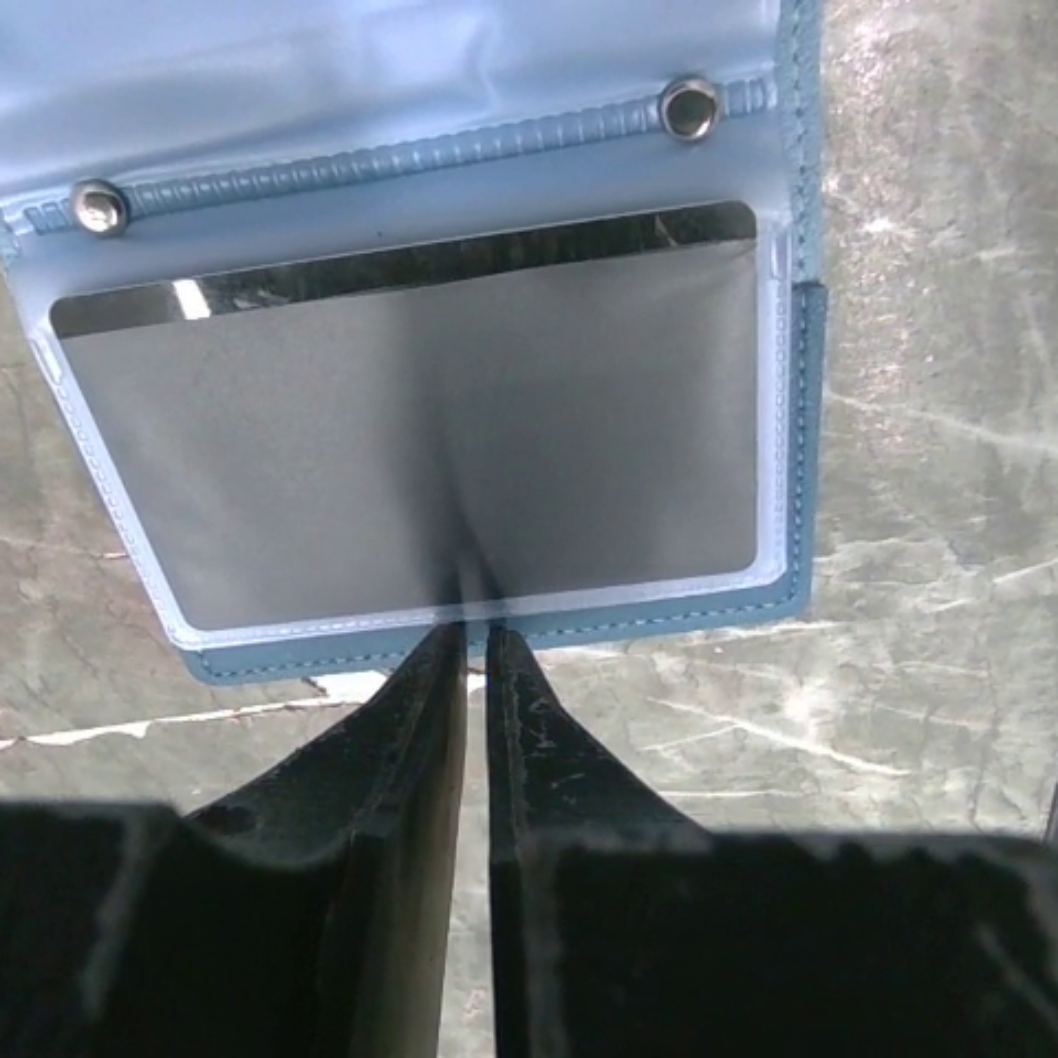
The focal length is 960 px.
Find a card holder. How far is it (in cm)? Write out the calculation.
Location: (424, 329)
Edge pixels: (29, 340), (821, 340)
Apparent size = 821 − 29 = 792 px
True size ≈ 9.9 cm
Depth = focal length × true size / apparent size = 960 × 9.9 / 792 = 12.0 cm
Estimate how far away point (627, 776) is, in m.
0.088
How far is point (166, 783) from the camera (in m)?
0.182
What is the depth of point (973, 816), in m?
0.190
